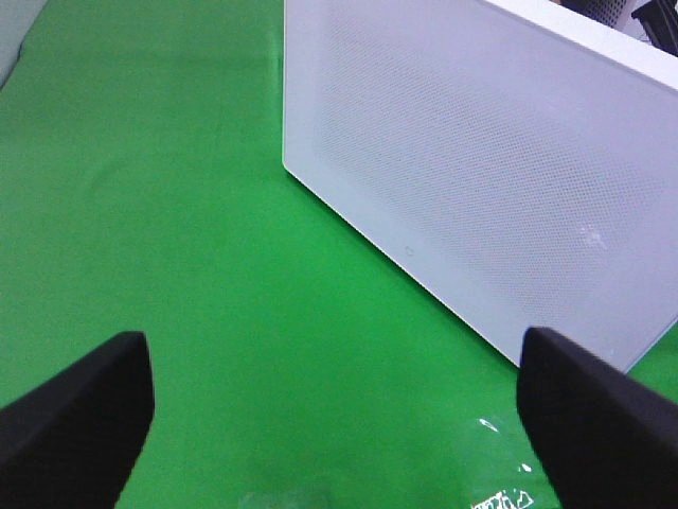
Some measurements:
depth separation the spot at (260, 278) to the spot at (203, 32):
30 centimeters
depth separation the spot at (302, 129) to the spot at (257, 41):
27 centimeters
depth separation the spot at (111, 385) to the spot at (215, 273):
36 centimeters
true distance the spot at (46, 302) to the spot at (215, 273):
14 centimeters
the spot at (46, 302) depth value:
44 centimeters
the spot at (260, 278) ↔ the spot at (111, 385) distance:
36 centimeters
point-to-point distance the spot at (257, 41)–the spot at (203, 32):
8 centimeters
